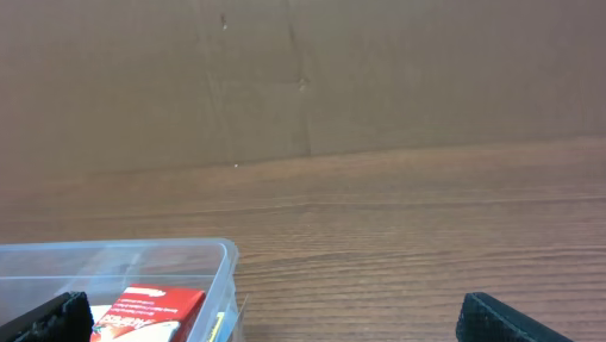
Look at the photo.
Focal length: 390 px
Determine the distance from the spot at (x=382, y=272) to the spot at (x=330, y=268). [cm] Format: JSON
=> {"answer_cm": 5.1}
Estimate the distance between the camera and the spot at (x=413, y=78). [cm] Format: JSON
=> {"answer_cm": 57.7}
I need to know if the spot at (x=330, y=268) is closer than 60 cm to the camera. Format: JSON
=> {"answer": true}
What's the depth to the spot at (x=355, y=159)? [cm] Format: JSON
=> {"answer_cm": 62.0}
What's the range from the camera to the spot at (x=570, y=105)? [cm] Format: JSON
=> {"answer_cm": 56.8}
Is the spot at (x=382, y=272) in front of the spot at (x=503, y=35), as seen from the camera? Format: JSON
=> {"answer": true}
